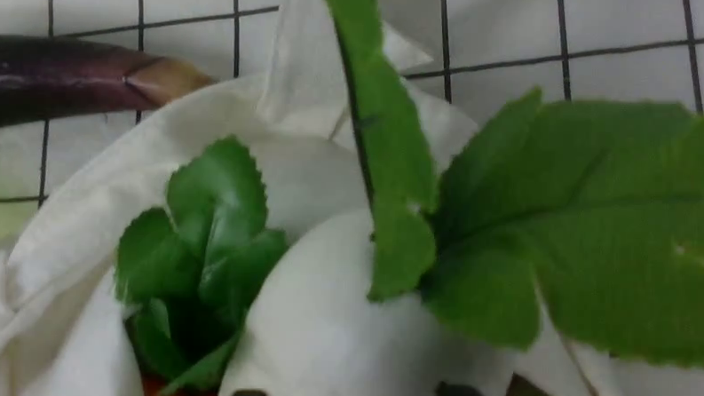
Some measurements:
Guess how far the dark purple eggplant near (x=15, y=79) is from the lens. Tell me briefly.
That's 350 millimeters.
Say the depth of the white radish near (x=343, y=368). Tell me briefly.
It's roughly 135 millimeters from the lens.
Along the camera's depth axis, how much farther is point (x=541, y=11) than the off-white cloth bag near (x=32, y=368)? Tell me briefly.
By about 127 millimeters.
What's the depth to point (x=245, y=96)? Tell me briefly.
It's about 233 millimeters away.
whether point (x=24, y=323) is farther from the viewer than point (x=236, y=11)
nope
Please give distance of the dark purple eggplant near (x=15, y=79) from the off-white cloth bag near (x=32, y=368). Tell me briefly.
That's roughly 177 millimeters.
